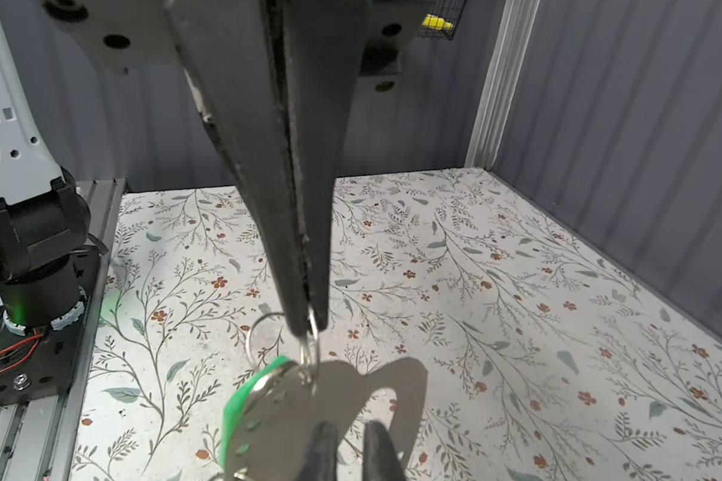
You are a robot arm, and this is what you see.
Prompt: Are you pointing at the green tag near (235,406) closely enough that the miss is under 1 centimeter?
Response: no

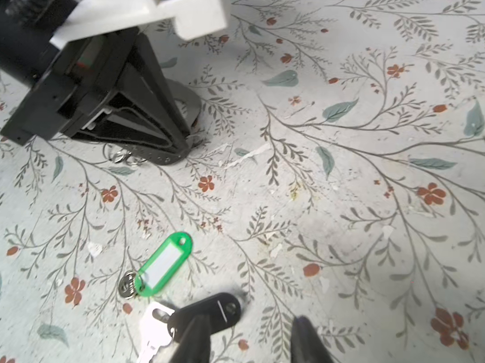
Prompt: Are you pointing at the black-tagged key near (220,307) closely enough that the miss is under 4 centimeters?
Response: no

